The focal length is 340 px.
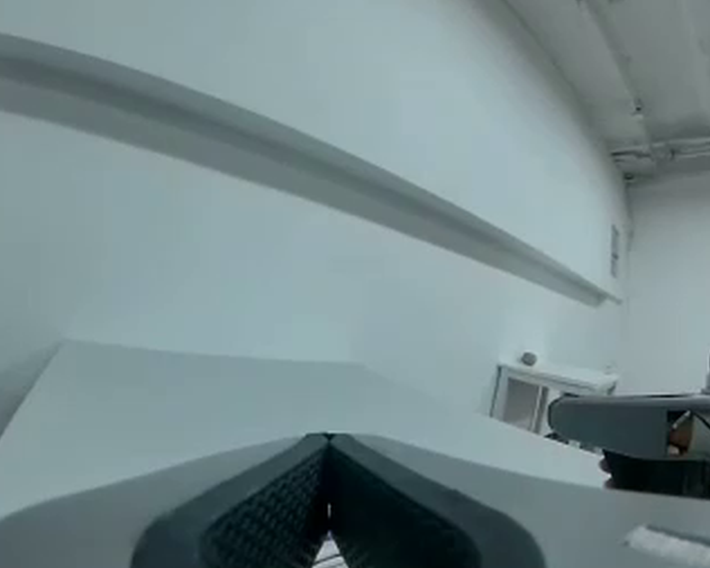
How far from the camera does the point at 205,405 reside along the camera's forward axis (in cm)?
57.9

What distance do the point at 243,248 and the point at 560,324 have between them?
2.553 metres

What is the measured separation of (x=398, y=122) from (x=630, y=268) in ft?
12.907

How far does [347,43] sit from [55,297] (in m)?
1.217

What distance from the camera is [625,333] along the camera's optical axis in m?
3.414

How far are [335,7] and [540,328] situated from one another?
231.1cm

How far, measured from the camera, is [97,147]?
0.727 m

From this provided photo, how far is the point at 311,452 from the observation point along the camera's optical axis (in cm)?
9.6

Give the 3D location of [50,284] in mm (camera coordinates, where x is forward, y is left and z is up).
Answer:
(685, 784, -8)

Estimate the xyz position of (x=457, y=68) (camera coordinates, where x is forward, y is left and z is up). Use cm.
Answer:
(141.6, -50.0, 101.7)

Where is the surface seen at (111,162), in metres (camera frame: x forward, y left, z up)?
(0.755, 0.659, 0.328)

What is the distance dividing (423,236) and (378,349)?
0.533 metres

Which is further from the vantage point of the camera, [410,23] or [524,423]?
[524,423]

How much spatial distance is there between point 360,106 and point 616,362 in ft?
13.502

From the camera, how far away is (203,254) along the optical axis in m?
0.934

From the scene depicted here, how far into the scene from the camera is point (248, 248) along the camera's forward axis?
40.13 inches

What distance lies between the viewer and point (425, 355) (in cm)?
154.9

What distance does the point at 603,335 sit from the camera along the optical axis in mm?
3389

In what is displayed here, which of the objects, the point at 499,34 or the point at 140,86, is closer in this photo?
the point at 140,86

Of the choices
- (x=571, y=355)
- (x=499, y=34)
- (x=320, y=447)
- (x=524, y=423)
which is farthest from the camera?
(x=571, y=355)

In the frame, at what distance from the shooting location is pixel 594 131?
2.760m

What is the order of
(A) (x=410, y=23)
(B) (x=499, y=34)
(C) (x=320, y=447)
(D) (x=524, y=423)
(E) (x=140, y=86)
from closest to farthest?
(C) (x=320, y=447) < (E) (x=140, y=86) < (A) (x=410, y=23) < (B) (x=499, y=34) < (D) (x=524, y=423)

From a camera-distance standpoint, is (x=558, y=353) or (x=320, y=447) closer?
(x=320, y=447)
